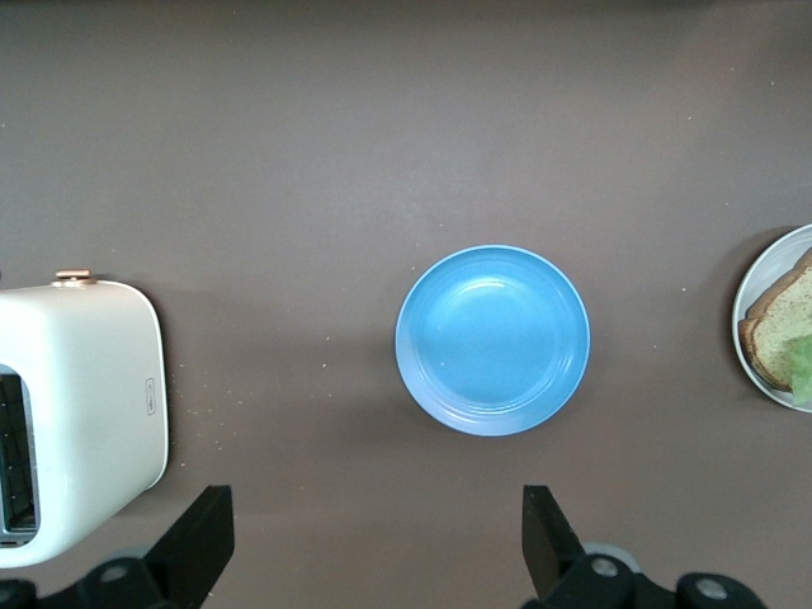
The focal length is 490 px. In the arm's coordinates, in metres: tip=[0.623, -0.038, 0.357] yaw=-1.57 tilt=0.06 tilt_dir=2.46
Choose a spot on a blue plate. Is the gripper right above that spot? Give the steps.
Blue plate: at (491, 335)
Going straight down, the gripper lands at: (413, 324)
Error right in the picture ≈ 0.082 m
Error up in the picture ≈ -0.013 m
Picture right, in the arm's axes = (cos(yaw), sin(yaw)) = (cos(-1.57), sin(-1.57)) = (0.001, -1.000)
Picture up, in the arm's axes = (-sin(yaw), cos(yaw)) = (1.000, 0.001)
Move = error right * picture right + error up * picture up = 0.082 * (0.001, -1.000) + (-0.013) * (1.000, 0.001) = (-0.013, -0.082) m
Target = tip + move = (0.623, -0.038) + (-0.013, -0.082) = (0.610, -0.120) m
Length of the move = sqrt((-0.013)^2 + (-0.082)^2) = 0.083 m
Lined up (within 0.02 m)? 0.083 >= 0.02, so no
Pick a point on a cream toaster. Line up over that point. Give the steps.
Cream toaster: at (83, 387)
Going straight down, the gripper lands at: (413, 324)
Error right in the picture ≈ -0.268 m
Error up in the picture ≈ -0.029 m
Picture right, in the arm's axes = (cos(yaw), sin(yaw)) = (cos(-1.57), sin(-1.57)) = (0.001, -1.000)
Picture up, in the arm's axes = (-sin(yaw), cos(yaw)) = (1.000, 0.001)
Move = error right * picture right + error up * picture up = -0.268 * (0.001, -1.000) + (-0.029) * (1.000, 0.001) = (-0.029, 0.268) m
Target = tip + move = (0.623, -0.038) + (-0.029, 0.268) = (0.594, 0.230) m
Length of the move = sqrt((-0.029)^2 + 0.268^2) = 0.270 m
Lined up before the move (within 0.02 m)? 0.270 >= 0.02, so no
